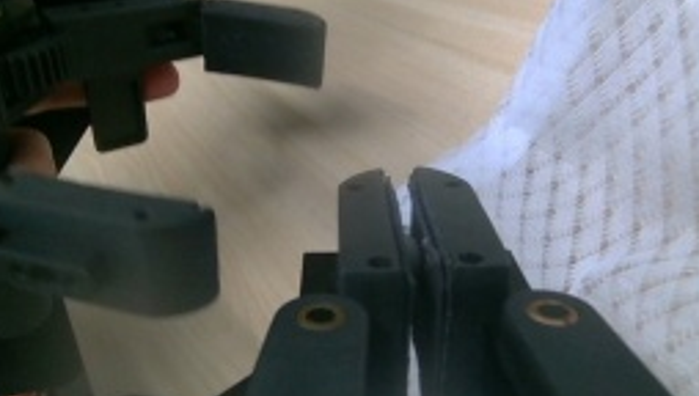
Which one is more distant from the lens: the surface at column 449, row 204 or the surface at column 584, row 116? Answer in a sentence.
Of the surface at column 449, row 204 and the surface at column 584, row 116, the one farther from the camera is the surface at column 584, row 116.
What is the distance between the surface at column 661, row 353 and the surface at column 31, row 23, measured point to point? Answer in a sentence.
The surface at column 661, row 353 and the surface at column 31, row 23 sit about 17.6 cm from each other.
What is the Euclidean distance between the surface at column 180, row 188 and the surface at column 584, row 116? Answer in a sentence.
Between the surface at column 180, row 188 and the surface at column 584, row 116, the distance is 18.3 cm.
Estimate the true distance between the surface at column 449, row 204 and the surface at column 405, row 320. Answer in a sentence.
As the crow flies, the surface at column 449, row 204 to the surface at column 405, row 320 is 2.0 cm.
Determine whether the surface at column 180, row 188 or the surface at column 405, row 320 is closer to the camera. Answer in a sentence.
Between the surface at column 180, row 188 and the surface at column 405, row 320, the one closer to the camera is the surface at column 405, row 320.
